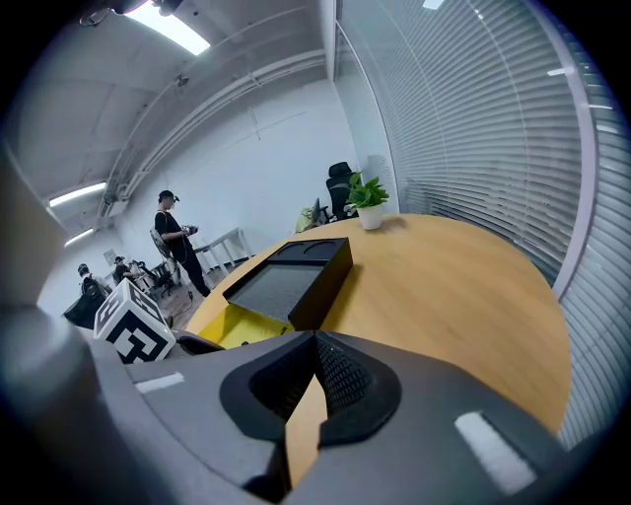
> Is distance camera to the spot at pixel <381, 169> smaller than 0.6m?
No.
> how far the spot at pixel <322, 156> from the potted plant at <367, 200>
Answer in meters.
Approx. 2.00m.
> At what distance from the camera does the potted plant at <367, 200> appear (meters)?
Approx. 0.51m.
